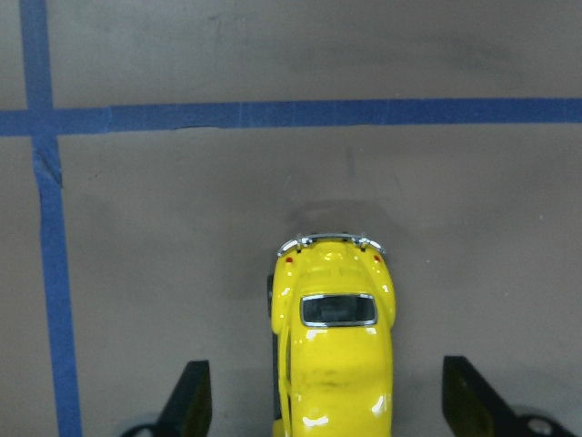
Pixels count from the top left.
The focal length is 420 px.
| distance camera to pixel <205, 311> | 176 millimetres. |
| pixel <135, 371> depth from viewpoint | 178 millimetres. |
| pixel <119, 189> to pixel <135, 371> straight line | 76 millimetres. |
